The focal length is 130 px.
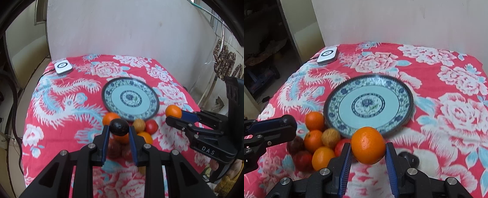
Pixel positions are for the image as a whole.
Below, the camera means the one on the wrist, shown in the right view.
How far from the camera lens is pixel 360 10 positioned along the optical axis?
1.189ft

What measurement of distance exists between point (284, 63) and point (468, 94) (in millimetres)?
2473

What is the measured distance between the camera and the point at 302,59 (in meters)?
1.416

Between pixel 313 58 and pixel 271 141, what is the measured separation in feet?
1.196

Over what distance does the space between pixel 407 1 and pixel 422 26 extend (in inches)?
3.59

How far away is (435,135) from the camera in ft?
0.533

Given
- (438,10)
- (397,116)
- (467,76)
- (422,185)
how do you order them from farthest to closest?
(438,10), (467,76), (397,116), (422,185)

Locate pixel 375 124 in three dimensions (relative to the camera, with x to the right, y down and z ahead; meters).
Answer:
(0.014, 0.037, 0.191)

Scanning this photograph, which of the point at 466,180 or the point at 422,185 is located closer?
the point at 422,185

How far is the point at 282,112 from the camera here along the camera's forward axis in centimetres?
25.9

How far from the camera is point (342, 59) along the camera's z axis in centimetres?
38.2

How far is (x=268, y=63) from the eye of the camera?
2.053 meters

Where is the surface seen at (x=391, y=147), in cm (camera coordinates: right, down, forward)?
(2.1, 4.0, 10.4)

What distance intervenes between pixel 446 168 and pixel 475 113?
0.121m

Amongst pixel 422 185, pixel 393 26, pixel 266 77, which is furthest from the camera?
pixel 266 77

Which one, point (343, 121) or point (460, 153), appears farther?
point (343, 121)

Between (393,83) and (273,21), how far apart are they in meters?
3.414

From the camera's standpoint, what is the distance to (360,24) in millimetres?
399

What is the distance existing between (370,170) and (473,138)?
15.7 centimetres

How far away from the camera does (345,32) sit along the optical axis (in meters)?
0.437

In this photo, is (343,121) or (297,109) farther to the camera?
(297,109)

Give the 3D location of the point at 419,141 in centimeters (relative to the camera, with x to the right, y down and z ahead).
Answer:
(7.2, 5.6, 16.1)

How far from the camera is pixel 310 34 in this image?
1.388 metres
